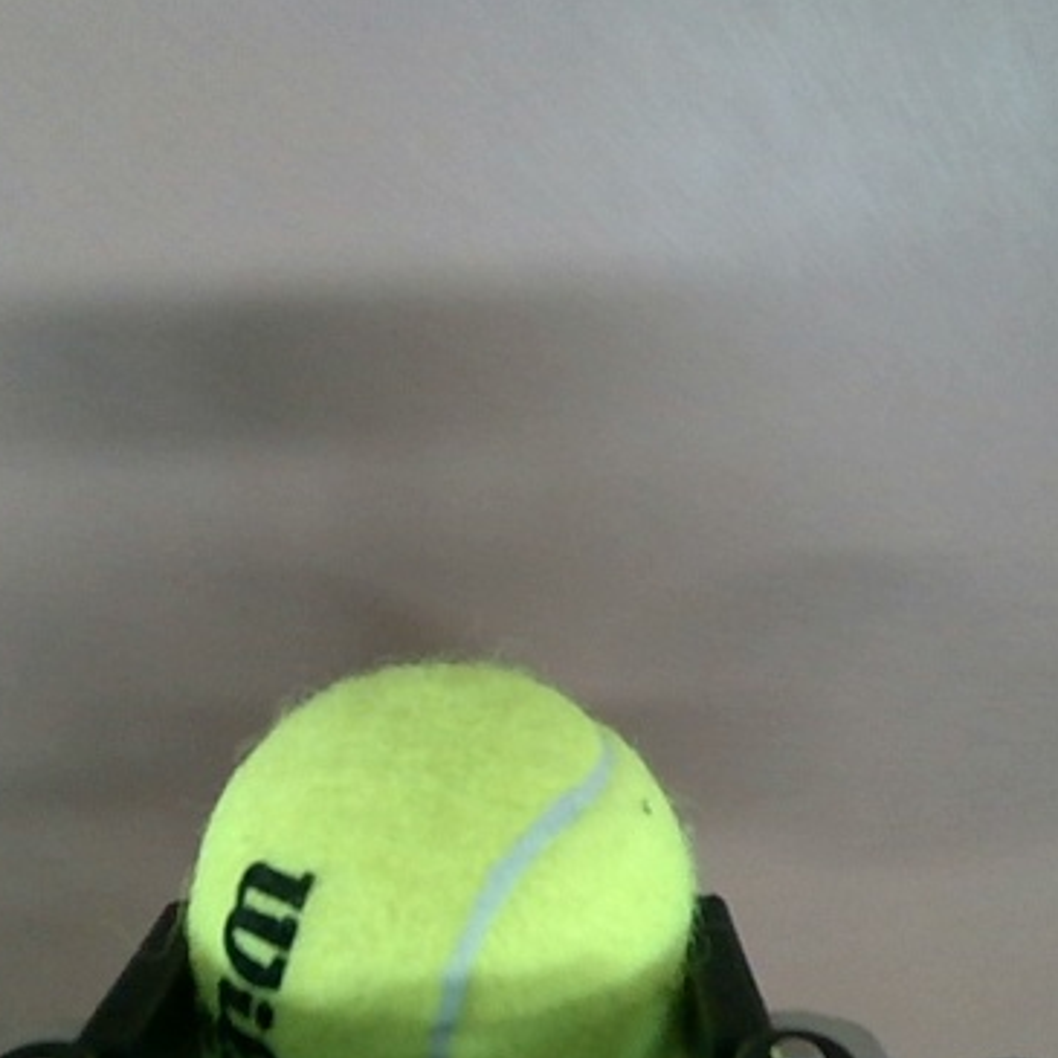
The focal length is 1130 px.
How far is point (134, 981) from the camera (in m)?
0.13
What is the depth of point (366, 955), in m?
0.12
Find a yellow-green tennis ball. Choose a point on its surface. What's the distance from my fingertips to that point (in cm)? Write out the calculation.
Where the fingertips would meet: pixel (445, 946), depth ≈ 16.4 cm
Yellow-green tennis ball: pixel (439, 917), depth ≈ 11.6 cm
Forward = object depth - fingertip depth = 11.6 - 16.4 = -4.8 cm
Right of the fingertips ≈ 0.3 cm
Down from the fingertips ≈ -2.0 cm
Total distance = √(forward² + right² + down²) = √((-4.8)² + 0.3² + (-2.0)²) = 5.2 cm
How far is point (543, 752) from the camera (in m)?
0.13
